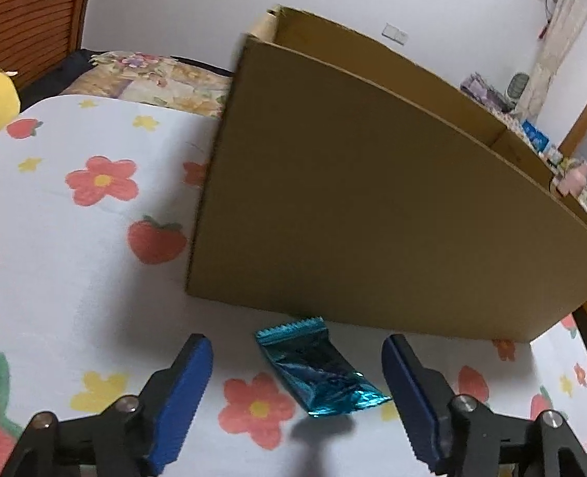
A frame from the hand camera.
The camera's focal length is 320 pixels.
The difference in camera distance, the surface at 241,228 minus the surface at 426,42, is -1.533 m.
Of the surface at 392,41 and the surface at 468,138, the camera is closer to the surface at 468,138.
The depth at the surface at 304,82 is 0.078 m.
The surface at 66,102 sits 0.229 m from the camera.
